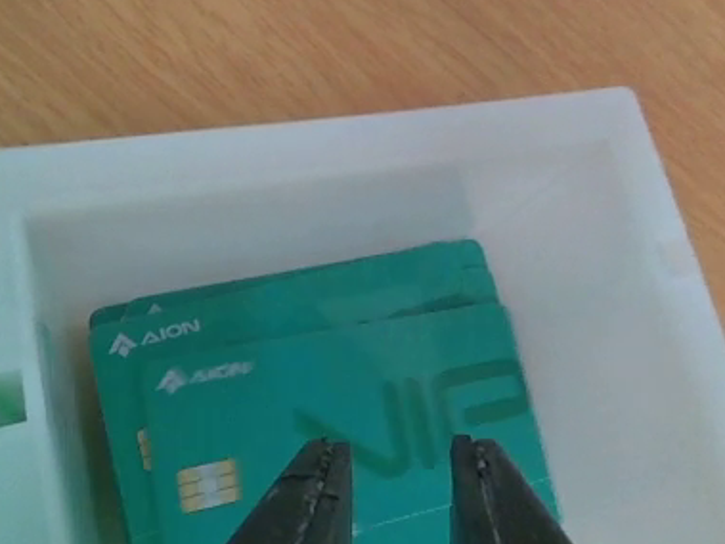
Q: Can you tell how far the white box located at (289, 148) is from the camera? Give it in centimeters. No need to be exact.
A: approximately 12 centimeters
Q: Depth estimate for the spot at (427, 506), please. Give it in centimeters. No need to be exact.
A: approximately 16 centimeters
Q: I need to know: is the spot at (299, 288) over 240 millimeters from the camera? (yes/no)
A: no
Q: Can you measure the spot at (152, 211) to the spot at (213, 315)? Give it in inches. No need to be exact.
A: approximately 2 inches
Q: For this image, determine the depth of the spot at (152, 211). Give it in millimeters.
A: approximately 116 millimeters
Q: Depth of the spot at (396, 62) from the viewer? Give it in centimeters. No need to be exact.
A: approximately 22 centimeters
